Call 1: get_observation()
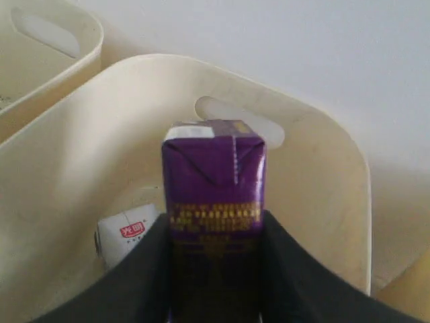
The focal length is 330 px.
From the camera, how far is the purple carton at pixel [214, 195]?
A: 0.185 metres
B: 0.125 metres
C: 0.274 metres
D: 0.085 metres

D: 0.085 metres

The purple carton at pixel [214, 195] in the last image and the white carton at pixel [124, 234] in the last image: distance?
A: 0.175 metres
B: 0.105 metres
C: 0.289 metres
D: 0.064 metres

A: 0.175 metres

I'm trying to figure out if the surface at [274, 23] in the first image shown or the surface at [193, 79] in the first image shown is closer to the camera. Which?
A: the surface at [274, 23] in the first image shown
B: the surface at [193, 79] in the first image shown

A: the surface at [274, 23] in the first image shown

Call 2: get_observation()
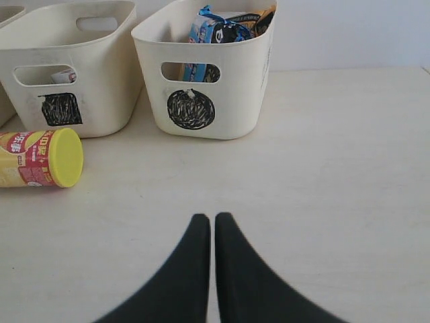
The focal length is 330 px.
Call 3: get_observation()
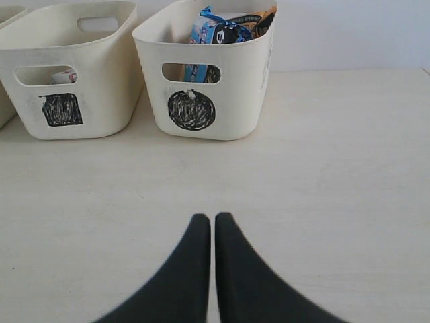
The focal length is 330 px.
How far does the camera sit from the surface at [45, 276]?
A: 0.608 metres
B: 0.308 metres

B: 0.308 metres

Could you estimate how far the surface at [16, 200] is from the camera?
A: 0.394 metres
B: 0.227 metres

A: 0.394 metres

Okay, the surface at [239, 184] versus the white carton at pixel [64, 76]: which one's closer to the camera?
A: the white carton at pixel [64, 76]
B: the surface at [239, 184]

B: the surface at [239, 184]

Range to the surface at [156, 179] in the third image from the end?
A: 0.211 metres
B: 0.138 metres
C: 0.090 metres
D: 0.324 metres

D: 0.324 metres

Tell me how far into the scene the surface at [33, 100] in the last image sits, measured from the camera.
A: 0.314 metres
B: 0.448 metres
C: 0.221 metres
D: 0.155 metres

B: 0.448 metres

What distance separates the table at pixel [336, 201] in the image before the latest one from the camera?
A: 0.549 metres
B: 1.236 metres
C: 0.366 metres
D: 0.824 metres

C: 0.366 metres

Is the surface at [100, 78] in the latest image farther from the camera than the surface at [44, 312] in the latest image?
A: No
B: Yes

B: Yes

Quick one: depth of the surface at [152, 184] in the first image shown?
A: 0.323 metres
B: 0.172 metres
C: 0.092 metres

A: 0.323 metres

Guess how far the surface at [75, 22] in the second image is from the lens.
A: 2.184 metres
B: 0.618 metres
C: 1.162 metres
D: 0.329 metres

B: 0.618 metres

